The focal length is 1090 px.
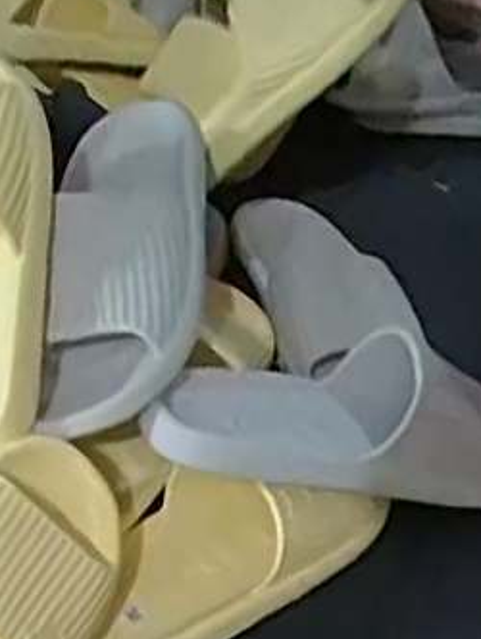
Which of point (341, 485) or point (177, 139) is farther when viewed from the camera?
point (177, 139)

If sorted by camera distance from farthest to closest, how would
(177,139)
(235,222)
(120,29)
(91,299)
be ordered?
(120,29)
(235,222)
(177,139)
(91,299)

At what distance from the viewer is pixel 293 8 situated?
87.9cm

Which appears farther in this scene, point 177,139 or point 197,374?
point 177,139

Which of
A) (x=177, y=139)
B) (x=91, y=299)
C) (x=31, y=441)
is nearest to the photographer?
(x=31, y=441)

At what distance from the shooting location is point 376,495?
64.1 cm

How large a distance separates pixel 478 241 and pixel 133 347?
49.5cm

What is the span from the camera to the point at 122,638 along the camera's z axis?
0.613m

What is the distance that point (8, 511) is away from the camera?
1.822 ft

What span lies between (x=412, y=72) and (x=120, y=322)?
23.82 inches

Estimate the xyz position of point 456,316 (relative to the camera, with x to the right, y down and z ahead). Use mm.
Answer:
(215, -3, 1077)

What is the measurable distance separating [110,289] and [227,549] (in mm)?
167

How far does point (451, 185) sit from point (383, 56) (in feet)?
0.530

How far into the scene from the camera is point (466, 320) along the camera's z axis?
1.070 m

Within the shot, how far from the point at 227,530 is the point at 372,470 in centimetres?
9.6

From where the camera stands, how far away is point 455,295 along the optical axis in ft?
3.507

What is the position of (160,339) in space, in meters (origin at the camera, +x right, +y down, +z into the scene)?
(-0.045, 0.012, 0.633)

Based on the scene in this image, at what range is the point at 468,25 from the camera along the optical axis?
1.198 m

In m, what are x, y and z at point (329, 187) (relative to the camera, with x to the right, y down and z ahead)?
(0.088, -0.128, 1.082)

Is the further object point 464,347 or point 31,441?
point 464,347

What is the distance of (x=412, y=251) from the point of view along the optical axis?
1.070 m

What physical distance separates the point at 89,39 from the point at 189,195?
1.323 feet

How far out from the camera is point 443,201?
3.409 feet
